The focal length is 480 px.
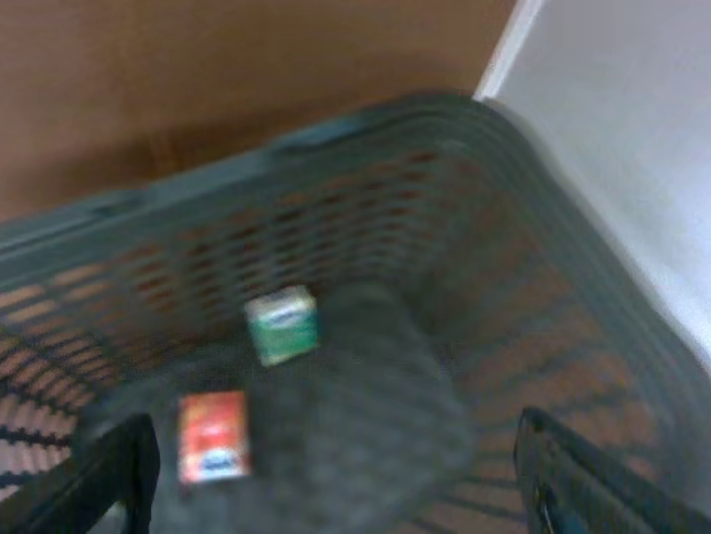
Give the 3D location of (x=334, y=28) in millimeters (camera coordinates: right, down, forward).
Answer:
(-18, -195, 394)

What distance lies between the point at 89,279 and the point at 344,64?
10.92 inches

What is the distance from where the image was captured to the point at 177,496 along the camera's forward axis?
1.376ft

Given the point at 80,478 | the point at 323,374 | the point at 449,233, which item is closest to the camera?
the point at 80,478

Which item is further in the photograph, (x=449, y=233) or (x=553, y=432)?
(x=449, y=233)

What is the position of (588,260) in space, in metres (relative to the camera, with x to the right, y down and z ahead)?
(0.145, -0.004, 0.302)

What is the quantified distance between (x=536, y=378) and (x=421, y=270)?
15.8 centimetres

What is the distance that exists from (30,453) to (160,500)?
118mm

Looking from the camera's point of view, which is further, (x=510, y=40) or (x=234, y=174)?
(x=510, y=40)

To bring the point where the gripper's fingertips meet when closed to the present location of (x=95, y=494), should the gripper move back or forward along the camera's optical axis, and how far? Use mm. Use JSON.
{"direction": "back", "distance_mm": 22}

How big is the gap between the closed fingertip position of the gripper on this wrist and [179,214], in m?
0.237

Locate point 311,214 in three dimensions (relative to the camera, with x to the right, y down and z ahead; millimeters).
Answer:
(-34, -40, 369)

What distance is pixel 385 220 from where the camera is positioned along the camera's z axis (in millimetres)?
431

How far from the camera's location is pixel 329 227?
0.398 metres

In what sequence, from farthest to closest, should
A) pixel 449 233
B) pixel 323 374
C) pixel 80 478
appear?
1. pixel 323 374
2. pixel 449 233
3. pixel 80 478

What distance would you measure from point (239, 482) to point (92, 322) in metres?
0.201

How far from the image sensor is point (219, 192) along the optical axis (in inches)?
11.85

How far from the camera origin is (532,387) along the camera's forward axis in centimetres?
38.6

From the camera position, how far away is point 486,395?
0.453m

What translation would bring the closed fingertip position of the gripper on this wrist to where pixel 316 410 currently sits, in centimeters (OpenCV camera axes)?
(-3.5, 10.7, 37.9)

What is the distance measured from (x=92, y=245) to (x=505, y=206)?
0.279 m

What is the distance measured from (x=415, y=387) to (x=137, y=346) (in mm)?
273

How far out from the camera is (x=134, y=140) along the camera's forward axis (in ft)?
1.249

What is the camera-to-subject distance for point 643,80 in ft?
1.460

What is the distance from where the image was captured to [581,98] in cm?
50.4

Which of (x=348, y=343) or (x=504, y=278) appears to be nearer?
(x=504, y=278)

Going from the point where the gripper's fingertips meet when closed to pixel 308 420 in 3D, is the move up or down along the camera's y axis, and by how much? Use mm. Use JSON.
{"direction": "down", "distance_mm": 116}
